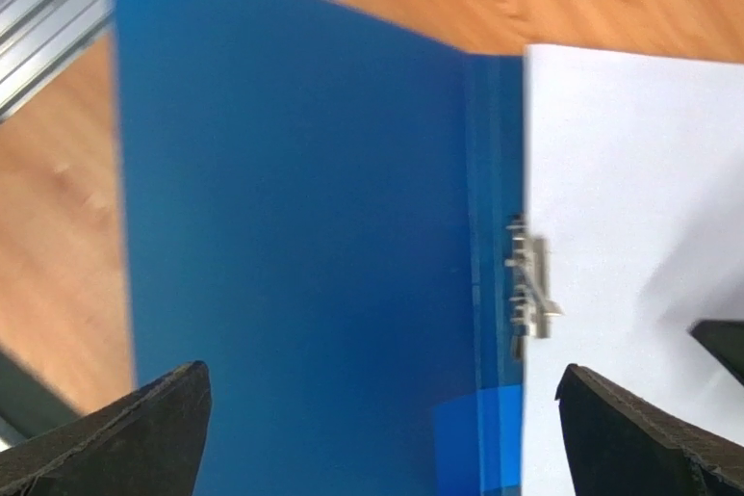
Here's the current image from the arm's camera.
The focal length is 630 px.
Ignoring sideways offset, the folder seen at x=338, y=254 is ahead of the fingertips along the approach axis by 189 mm.
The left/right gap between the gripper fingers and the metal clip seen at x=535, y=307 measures 100 mm to the right.
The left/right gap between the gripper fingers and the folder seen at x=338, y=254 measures 32 mm to the left.
